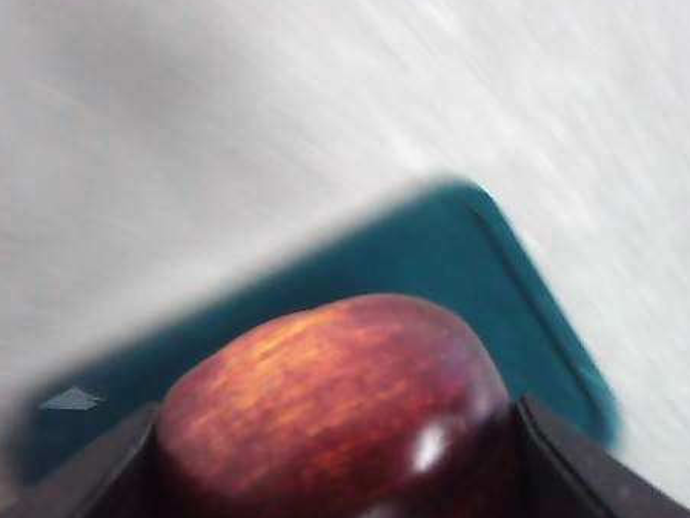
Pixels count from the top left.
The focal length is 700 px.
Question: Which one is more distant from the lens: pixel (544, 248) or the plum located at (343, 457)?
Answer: It's pixel (544, 248).

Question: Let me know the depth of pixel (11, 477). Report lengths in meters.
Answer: It's 0.310 meters away.

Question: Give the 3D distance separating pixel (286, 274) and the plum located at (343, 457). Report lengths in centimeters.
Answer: 27.1 centimeters or so.

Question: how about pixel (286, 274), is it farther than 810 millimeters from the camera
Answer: nope

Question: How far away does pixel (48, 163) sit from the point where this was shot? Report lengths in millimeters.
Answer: Depth: 352 millimeters.

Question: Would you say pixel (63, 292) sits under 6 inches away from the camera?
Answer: nope

